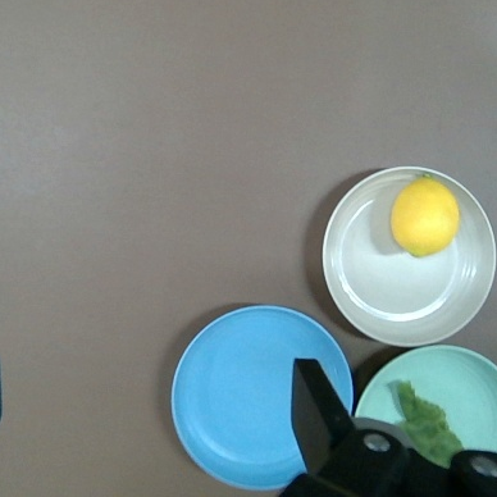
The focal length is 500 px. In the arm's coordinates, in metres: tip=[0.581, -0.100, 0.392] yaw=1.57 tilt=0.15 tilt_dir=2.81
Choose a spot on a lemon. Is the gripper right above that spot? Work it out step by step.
Lemon: pixel (424, 214)
Going straight down, the gripper lands at: (153, 271)
Offset right in the image ≈ 0.281 m
Offset up in the image ≈ 0.056 m
Image right, in the arm's axes = (cos(yaw), sin(yaw)) = (cos(1.57), sin(1.57)) = (0.001, 1.000)
Image up, in the arm's axes = (-sin(yaw), cos(yaw)) = (-1.000, 0.001)
Move = offset right · image right + offset up · image up = 0.281 · (0.001, 1.000) + 0.056 · (-1.000, 0.001) = (-0.056, 0.281) m
New position = tip + move = (0.581, -0.100) + (-0.056, 0.281) = (0.525, 0.181) m
Distance to move = √((-0.056)² + 0.281²) = 0.287 m
Lined up (within 0.02 m)? 0.287 ≥ 0.02, so no
